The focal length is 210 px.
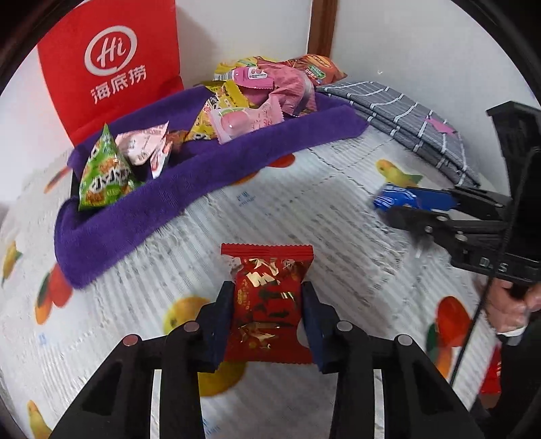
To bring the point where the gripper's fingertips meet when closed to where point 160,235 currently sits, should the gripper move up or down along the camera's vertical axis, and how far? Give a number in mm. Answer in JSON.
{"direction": "up", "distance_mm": 34}

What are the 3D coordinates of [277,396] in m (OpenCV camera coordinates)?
(0.006, 0.089, 0.089)

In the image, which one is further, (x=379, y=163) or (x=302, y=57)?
(x=302, y=57)

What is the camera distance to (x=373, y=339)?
0.071m

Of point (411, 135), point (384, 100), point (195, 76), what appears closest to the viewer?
point (411, 135)

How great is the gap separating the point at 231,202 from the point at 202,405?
0.149 metres

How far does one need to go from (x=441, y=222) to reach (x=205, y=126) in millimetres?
237

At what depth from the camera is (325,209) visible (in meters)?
0.165

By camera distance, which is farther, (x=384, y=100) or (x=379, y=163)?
(x=384, y=100)

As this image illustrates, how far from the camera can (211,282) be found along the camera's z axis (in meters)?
0.130

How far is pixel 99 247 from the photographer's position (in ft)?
0.384

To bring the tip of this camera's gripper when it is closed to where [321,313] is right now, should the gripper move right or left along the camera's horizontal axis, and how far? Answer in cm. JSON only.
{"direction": "right", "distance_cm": 2.5}

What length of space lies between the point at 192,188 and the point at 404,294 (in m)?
0.179

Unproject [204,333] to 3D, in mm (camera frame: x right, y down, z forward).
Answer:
(-25, 40, 74)

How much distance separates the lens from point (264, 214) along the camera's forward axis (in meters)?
0.161

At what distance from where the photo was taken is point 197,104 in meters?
0.269

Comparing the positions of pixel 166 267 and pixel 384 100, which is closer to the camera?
pixel 166 267

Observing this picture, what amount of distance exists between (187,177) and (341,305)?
14.0cm

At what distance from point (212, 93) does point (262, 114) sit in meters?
0.176

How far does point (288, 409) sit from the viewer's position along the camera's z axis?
84 mm

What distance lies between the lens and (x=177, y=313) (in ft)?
0.382

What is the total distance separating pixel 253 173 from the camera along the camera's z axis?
185 millimetres

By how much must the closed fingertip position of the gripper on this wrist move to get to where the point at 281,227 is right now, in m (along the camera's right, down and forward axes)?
(0.011, -0.040, 0.024)

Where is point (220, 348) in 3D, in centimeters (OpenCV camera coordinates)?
(-1.9, 4.7, 7.6)

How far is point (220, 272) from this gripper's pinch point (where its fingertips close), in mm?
32

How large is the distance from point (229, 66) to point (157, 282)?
0.431 m

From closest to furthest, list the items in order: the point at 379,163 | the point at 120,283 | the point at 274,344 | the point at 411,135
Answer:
the point at 274,344 < the point at 120,283 < the point at 379,163 < the point at 411,135
